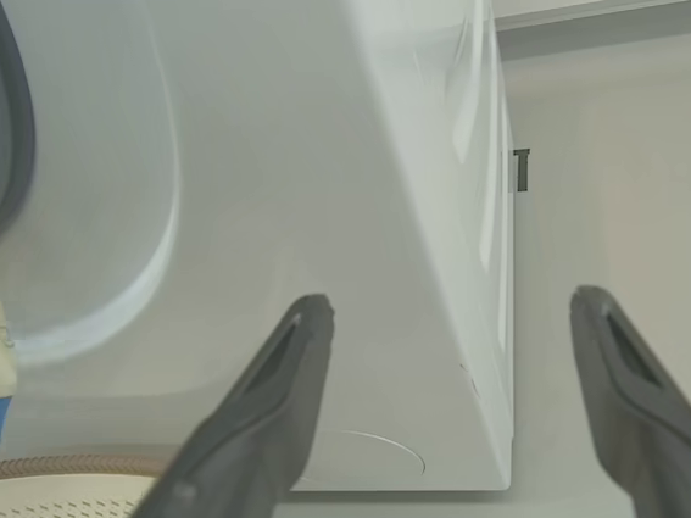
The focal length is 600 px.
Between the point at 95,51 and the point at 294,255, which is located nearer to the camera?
the point at 95,51

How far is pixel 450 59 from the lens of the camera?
0.320 m

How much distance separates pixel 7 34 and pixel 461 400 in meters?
0.273

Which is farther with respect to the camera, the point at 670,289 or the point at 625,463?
the point at 670,289

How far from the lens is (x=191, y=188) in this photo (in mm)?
252

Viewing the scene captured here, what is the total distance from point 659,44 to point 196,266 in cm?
75.1

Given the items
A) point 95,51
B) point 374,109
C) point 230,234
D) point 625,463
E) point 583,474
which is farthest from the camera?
point 583,474

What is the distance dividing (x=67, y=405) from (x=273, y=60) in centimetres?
31.4

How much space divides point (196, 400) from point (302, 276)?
0.501ft

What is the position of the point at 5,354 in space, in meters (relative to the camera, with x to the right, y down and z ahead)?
(-0.172, 0.048, 0.339)

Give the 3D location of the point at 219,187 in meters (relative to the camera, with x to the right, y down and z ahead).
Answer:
(-0.049, -0.029, 0.248)

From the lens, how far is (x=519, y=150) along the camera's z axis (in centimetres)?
70.5

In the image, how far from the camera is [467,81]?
1.222ft

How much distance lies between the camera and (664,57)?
2.421ft

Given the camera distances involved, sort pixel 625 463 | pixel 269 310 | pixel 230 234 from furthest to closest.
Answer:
pixel 269 310
pixel 230 234
pixel 625 463

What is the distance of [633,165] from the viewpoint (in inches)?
24.83

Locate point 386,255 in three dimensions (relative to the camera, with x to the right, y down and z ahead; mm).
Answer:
(18, -1, 261)

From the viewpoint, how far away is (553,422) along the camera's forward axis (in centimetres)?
47.4

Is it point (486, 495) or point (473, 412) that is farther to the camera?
point (486, 495)

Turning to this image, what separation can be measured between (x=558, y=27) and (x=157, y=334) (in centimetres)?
77.3

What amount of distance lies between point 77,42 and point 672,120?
652 mm

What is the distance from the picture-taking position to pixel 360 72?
0.643ft

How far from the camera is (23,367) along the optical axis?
1.274 ft
